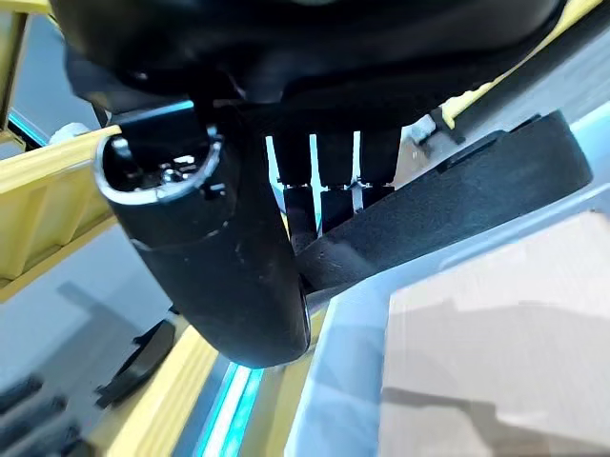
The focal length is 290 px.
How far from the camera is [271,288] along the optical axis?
0.214 ft

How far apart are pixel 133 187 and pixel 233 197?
1.6cm

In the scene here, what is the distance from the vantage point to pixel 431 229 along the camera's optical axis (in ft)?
0.285

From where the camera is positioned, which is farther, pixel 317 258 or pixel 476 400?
pixel 476 400

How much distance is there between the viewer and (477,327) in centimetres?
32.3

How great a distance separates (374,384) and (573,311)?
23.5 centimetres

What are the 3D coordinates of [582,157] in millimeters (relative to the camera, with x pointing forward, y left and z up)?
(79, -78, 22)

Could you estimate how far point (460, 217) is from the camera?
8.4 cm

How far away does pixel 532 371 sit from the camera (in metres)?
0.254

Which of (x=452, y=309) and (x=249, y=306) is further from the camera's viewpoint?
(x=452, y=309)

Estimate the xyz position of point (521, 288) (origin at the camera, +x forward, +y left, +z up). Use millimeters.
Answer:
(308, -235, -55)

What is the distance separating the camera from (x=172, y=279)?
0.188 feet

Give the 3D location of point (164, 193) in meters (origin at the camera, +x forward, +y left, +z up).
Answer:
(0.046, 0.022, 0.007)

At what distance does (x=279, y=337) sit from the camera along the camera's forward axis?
7.6 centimetres

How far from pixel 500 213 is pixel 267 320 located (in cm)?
7.2

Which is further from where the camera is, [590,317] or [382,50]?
[590,317]

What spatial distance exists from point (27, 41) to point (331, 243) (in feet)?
3.594

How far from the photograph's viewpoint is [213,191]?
0.048 meters

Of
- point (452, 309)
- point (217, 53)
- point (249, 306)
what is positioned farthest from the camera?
point (452, 309)

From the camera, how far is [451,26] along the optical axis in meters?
0.045

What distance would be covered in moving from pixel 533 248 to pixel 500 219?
1.037ft

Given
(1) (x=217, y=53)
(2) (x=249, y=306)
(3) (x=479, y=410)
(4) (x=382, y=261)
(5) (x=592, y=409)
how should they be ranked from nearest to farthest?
(1) (x=217, y=53)
(2) (x=249, y=306)
(4) (x=382, y=261)
(5) (x=592, y=409)
(3) (x=479, y=410)
